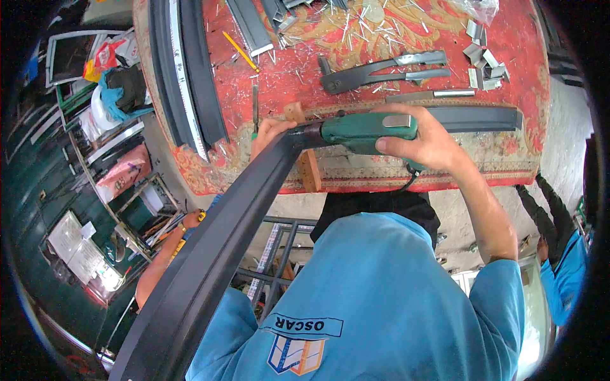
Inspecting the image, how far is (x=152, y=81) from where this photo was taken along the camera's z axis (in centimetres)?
42.4

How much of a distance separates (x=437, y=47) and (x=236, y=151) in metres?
0.544

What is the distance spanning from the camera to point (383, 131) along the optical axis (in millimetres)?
228

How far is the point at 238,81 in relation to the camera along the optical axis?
0.393m

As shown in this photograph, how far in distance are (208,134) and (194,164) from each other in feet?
0.665

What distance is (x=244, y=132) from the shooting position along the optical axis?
1.544 ft

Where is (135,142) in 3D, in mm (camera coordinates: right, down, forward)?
(-1976, -482, 1651)

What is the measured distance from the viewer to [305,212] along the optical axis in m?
1.634

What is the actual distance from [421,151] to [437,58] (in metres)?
0.209

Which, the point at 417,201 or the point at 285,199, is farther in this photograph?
the point at 285,199

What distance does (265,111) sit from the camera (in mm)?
420

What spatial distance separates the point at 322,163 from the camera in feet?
1.512

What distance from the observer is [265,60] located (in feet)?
1.150

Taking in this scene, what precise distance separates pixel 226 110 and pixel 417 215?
598 millimetres

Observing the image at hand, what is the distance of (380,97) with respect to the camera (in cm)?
33.4

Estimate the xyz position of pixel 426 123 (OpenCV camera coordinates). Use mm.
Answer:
(159, -76, 204)

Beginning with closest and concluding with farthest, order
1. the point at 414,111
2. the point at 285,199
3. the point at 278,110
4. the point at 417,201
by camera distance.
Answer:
the point at 414,111 → the point at 278,110 → the point at 417,201 → the point at 285,199

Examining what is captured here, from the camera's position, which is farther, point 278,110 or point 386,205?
point 386,205

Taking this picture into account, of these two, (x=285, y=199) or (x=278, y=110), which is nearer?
(x=278, y=110)

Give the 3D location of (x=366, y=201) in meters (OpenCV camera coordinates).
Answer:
(0.205, 0.061, 0.597)

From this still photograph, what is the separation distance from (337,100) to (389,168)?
18.8cm

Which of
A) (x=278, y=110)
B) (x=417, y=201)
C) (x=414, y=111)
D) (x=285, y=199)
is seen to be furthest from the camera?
(x=285, y=199)

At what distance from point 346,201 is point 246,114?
0.406 meters
